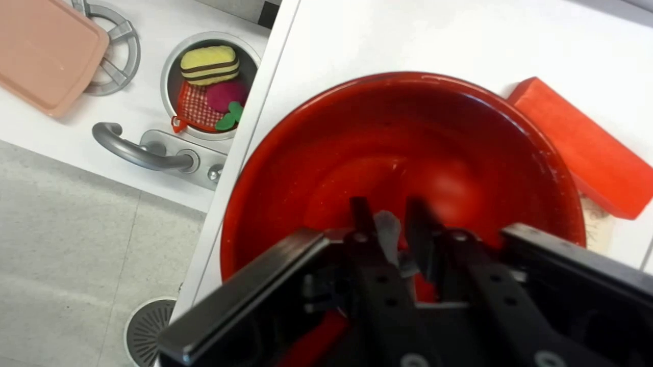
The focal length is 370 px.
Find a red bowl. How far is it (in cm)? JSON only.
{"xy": [404, 134], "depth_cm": 18.4}
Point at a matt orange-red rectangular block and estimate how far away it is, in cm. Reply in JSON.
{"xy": [613, 175], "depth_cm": 20.5}
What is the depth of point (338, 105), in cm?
15.5
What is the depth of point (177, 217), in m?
1.070
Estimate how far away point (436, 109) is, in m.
0.169
